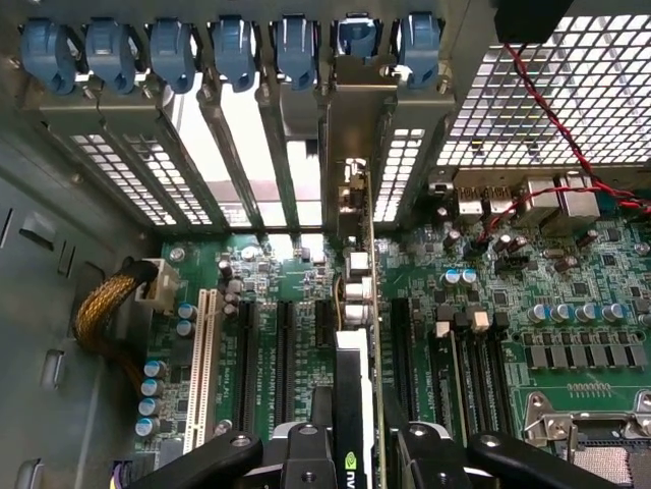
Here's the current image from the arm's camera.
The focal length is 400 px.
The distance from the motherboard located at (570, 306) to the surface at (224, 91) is 8.1 inches.
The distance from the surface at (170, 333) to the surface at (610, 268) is 9.8 inches.
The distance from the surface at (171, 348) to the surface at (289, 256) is 3.2 inches.
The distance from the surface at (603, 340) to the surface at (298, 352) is 6.4 inches.
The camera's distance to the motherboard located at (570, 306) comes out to 8.6 inches.
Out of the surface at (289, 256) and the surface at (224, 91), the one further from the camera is the surface at (289, 256).
